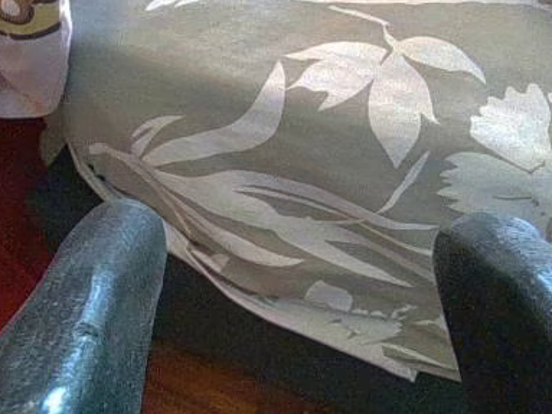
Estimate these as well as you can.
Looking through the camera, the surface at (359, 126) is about 0.277 m away.
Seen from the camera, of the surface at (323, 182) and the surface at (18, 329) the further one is the surface at (323, 182).
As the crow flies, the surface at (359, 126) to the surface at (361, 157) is 0.017 m.
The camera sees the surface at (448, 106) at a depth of 0.264 m.
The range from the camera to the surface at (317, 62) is 0.280 m.
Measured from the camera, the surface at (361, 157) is 0.286 m away.
